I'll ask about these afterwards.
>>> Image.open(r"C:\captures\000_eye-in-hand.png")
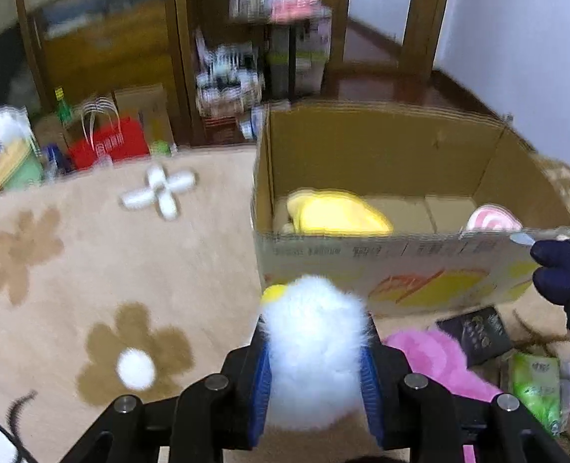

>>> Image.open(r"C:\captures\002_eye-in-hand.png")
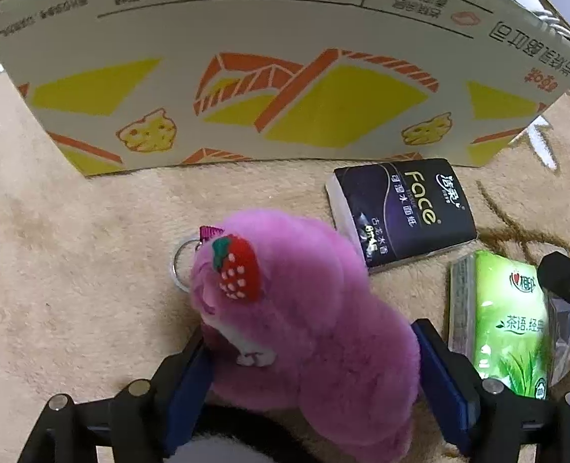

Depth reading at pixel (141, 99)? 97 mm
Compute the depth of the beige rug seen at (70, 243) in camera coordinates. 124 mm
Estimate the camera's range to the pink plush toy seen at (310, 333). 84 mm
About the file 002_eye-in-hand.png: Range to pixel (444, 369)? 72 mm
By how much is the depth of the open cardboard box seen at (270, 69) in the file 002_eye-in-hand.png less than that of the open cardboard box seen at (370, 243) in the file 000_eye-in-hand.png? 69 mm
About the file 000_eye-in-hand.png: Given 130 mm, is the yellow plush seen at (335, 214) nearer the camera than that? no
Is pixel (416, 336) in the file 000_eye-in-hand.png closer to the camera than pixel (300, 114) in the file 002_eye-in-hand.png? no
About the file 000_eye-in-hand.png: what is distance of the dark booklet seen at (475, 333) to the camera 199 mm
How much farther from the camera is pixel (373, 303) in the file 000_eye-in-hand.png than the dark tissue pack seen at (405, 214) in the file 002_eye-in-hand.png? 97 mm
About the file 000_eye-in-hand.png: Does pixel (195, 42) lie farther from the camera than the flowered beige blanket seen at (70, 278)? yes
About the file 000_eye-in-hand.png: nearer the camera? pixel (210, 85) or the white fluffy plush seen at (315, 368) the white fluffy plush seen at (315, 368)
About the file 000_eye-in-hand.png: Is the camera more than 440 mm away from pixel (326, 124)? no
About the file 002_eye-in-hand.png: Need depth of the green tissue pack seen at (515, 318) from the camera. 99 mm
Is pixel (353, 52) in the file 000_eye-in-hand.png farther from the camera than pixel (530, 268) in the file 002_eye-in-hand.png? yes
